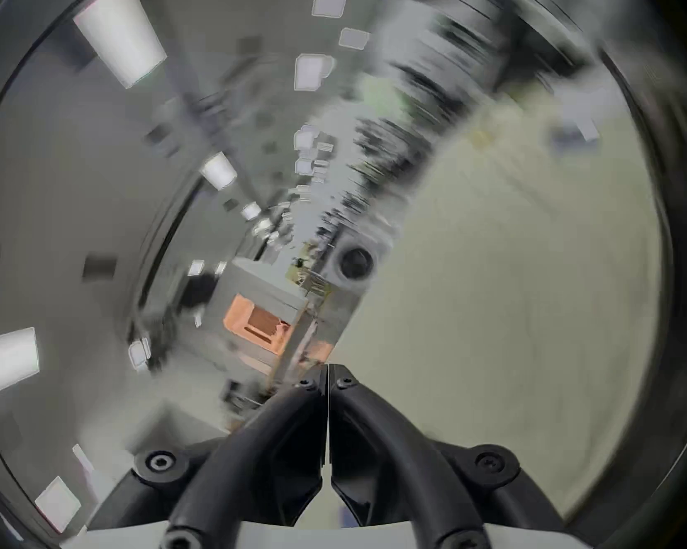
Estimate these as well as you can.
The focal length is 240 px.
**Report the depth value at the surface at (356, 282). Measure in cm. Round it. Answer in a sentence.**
The surface at (356, 282) is at a depth of 241 cm.

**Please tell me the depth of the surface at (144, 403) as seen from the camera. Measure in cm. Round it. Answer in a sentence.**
The depth of the surface at (144, 403) is 333 cm.

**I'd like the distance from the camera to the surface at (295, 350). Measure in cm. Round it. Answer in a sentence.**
Looking through the camera, the surface at (295, 350) is about 209 cm away.

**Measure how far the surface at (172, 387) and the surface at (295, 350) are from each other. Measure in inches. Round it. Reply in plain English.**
Straight-line distance, the surface at (172, 387) to the surface at (295, 350): 193 in.

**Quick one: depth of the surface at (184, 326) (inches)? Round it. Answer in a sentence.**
The surface at (184, 326) lies at roughly 230 in from the camera.

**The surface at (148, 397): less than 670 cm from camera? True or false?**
True.

